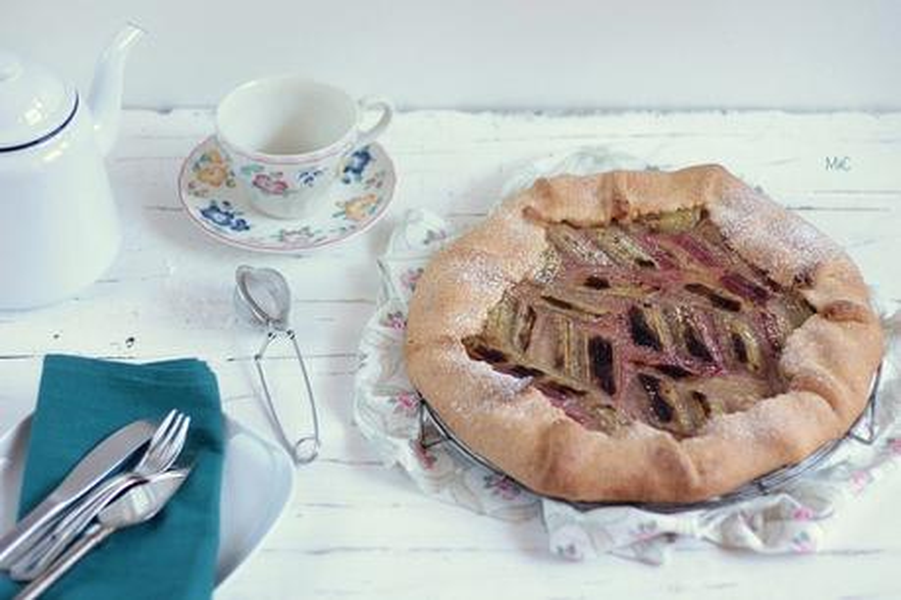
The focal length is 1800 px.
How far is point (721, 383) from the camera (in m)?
1.128
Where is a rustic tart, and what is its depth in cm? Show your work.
Location: (642, 338)
Edges: (407, 338), (882, 342)
Size in the image = sqrt((882 - 407)^2 + (342 - 338)^2) = 475 px
Actual size: about 30.6 cm
Distance = focal length * actual size / size in the image = 1800 * 30.6 / 475 = 116.0 cm
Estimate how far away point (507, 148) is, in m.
1.396
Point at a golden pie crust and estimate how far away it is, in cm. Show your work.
Location: (642, 448)
Edges: (407, 342), (882, 346)
Size in the image = sqrt((882 - 407)^2 + (346 - 342)^2) = 475 px
Actual size: about 29.6 cm
Distance = focal length * actual size / size in the image = 1800 * 29.6 / 475 = 112.2 cm
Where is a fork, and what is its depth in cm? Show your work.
Location: (105, 497)
Edges: (12, 577), (189, 420)
Size in the image = sqrt((189 - 12)^2 + (577 - 420)^2) = 237 px
Actual size: about 13.6 cm
Distance = focal length * actual size / size in the image = 1800 * 13.6 / 237 = 103.3 cm
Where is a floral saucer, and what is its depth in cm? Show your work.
Location: (283, 234)
Edges: (183, 202), (389, 202)
Size in the image = 389 - 183 = 206 px
Actual size: about 14.9 cm
Distance = focal length * actual size / size in the image = 1800 * 14.9 / 206 = 130.2 cm
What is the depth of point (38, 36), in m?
1.370
